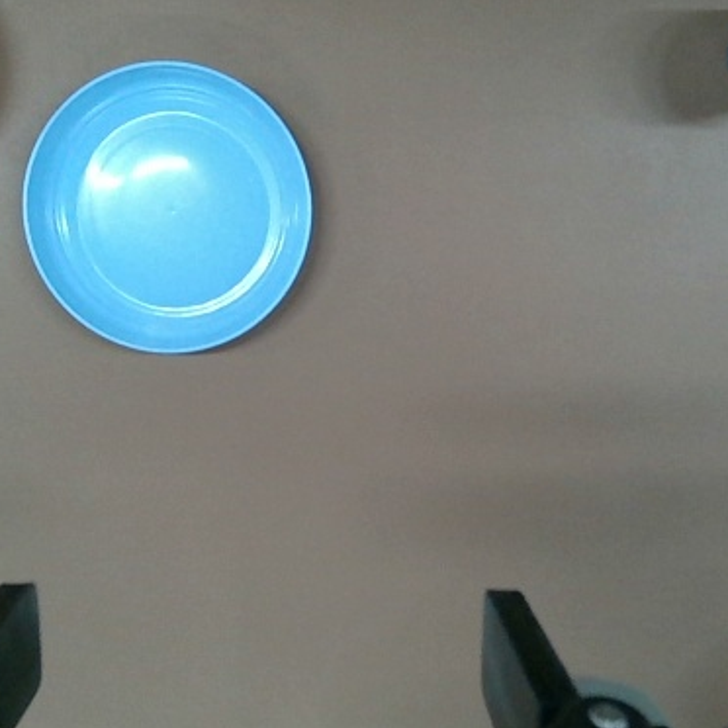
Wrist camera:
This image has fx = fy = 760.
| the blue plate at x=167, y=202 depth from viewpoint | 53.9 cm |
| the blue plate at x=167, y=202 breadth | 19.9 cm |
